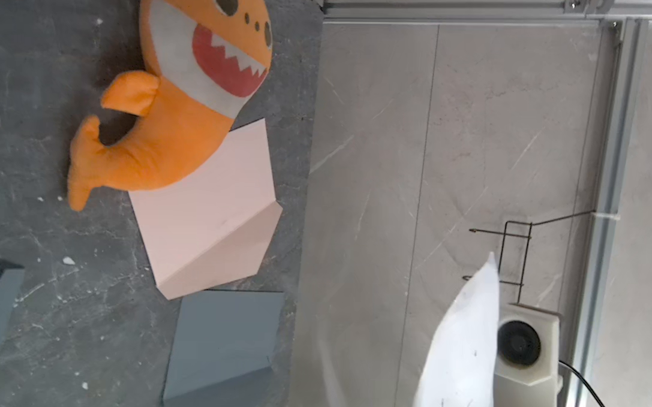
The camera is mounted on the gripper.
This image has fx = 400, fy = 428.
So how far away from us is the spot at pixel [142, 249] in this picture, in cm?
41.1
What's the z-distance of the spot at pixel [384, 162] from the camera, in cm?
73.3
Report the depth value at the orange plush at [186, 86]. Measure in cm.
36.3
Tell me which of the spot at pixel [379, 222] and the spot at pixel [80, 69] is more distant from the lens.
spot at pixel [379, 222]
